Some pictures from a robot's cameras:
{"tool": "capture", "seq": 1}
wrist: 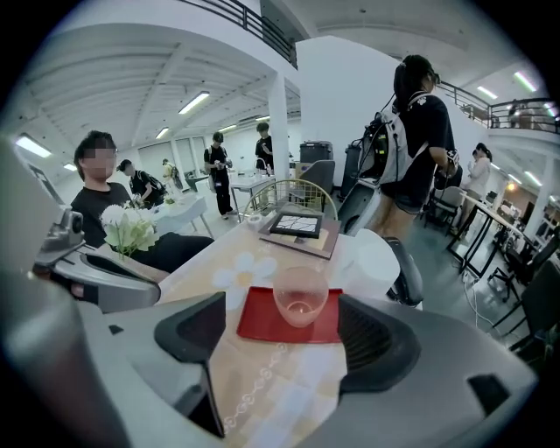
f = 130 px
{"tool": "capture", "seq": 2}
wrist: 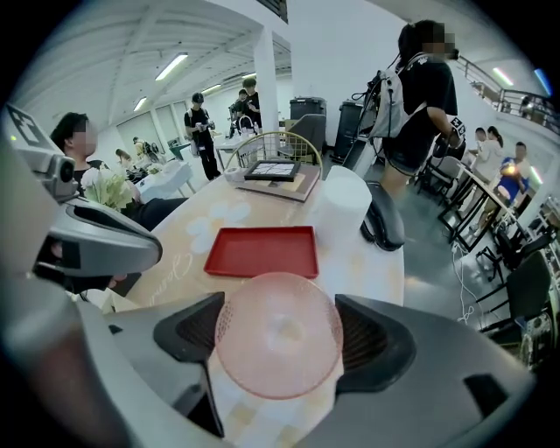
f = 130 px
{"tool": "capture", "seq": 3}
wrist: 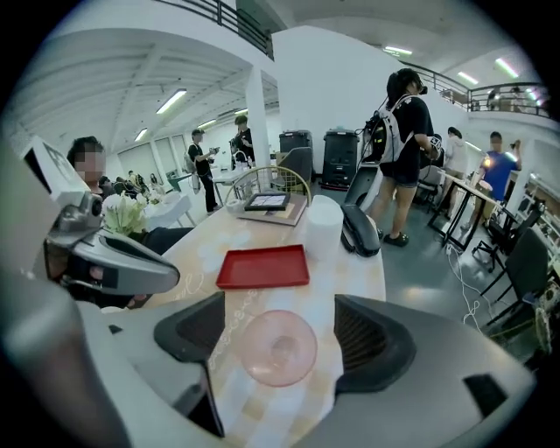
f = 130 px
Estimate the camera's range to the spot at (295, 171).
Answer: 4.4 feet
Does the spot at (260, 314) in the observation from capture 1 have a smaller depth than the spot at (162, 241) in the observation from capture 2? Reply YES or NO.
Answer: YES
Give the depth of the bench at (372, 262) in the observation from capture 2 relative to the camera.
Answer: 0.7 feet
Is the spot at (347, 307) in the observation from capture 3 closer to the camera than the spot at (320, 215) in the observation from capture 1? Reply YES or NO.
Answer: YES
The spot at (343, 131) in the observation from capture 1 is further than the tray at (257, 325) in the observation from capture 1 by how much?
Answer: 6.3 feet
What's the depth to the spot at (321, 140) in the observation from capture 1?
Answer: 7.8 feet
